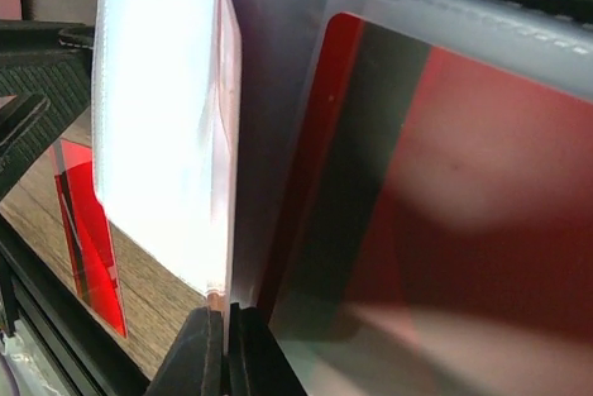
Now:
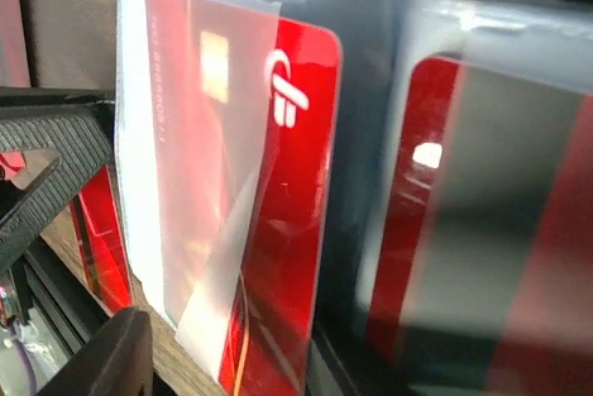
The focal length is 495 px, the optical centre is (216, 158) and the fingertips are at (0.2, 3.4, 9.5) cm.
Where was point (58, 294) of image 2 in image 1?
[47, 304]
